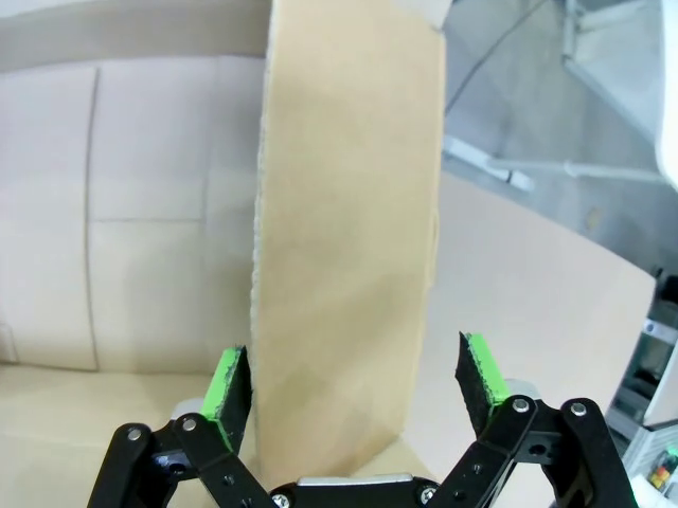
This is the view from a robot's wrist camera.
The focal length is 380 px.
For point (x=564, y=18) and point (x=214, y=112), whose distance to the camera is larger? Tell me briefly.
Looks like point (x=564, y=18).
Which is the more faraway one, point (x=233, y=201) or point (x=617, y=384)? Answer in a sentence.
Point (x=617, y=384), it's more distant.
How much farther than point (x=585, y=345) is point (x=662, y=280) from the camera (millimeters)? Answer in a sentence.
Point (x=662, y=280) sits 1405 mm further back.
